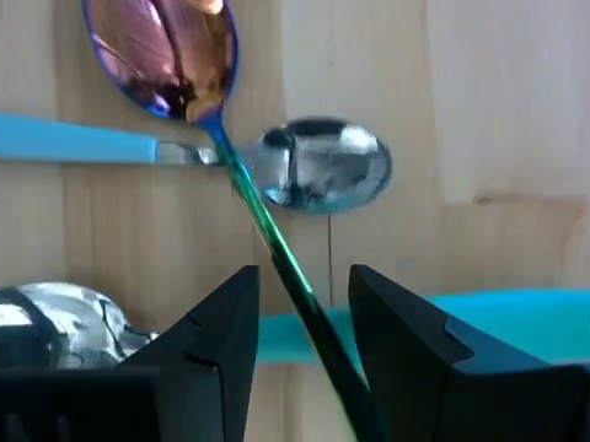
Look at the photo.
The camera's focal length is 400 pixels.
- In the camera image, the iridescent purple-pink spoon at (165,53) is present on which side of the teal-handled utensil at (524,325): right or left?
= left
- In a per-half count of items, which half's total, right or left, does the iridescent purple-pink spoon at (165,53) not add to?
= right
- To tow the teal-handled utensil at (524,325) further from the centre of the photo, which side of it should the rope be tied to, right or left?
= right
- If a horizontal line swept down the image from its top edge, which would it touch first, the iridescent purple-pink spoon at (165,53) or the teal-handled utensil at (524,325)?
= the iridescent purple-pink spoon
